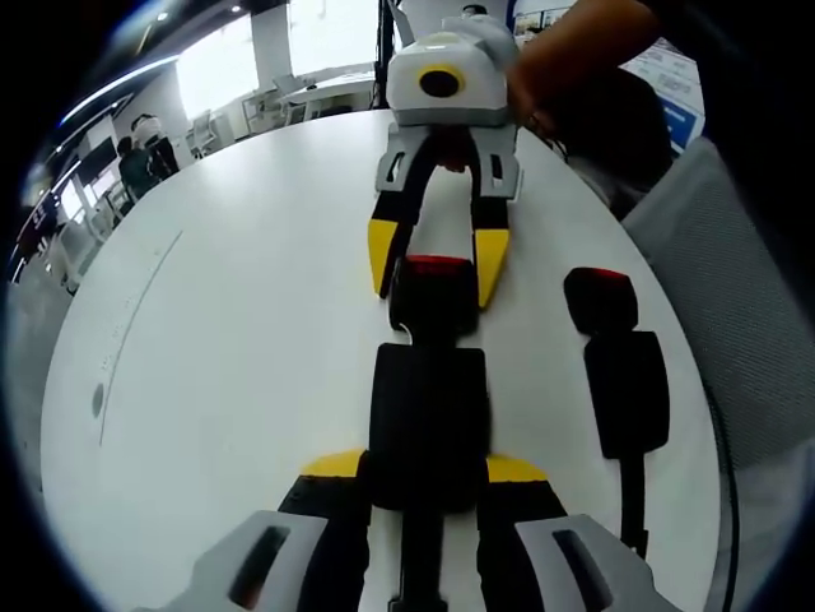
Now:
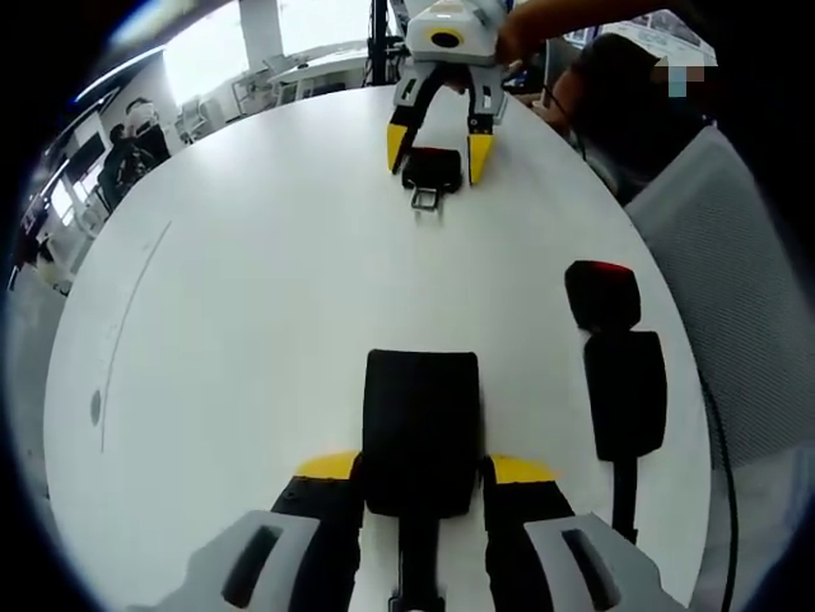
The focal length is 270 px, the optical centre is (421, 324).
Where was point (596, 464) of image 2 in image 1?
[601, 462]
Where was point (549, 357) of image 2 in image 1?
[550, 360]
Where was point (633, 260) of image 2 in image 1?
[630, 268]
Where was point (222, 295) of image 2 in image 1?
[232, 303]
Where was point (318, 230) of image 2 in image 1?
[327, 244]
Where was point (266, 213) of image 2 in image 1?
[276, 228]
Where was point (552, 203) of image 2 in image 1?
[549, 217]
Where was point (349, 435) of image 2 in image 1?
[355, 432]
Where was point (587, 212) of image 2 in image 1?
[583, 225]
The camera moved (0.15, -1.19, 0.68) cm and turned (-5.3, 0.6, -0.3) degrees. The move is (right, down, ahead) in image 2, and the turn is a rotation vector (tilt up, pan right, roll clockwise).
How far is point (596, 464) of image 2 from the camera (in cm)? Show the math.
In image 1: (601, 462)
Lens distortion: too large to triangulate
Depth ≈ 12.2 cm
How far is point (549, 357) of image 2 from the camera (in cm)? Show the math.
In image 1: (550, 360)
Lens distortion: too large to triangulate
Depth ≈ 15.3 cm
